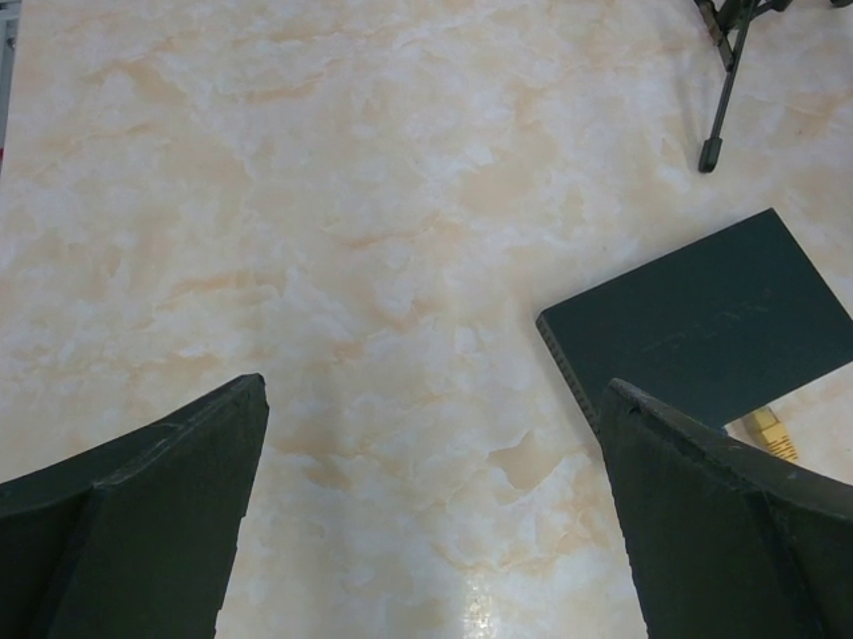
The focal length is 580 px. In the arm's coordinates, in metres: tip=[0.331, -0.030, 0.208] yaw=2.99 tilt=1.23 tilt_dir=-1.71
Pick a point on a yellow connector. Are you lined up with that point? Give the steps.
Yellow connector: at (764, 426)
Going straight down, the gripper lands at: (436, 470)
Offset right in the image ≈ 0.181 m
Offset up in the image ≈ 0.022 m
Image right, in the arm's axes = (cos(yaw), sin(yaw)) = (cos(2.99), sin(2.99)) = (-0.989, 0.151)
Image up, in the arm's axes = (-sin(yaw), cos(yaw)) = (-0.151, -0.989)
Move = offset right × image right + offset up × image up = 0.181 × (-0.989, 0.151) + 0.022 × (-0.151, -0.989) = (-0.182, 0.006) m
Target = tip + move = (0.331, -0.030) + (-0.182, 0.006) = (0.149, -0.024) m
Distance to move = √((-0.182)² + 0.006²) = 0.182 m
Lined up (within 0.02 m)? 0.182 ≥ 0.02, so no
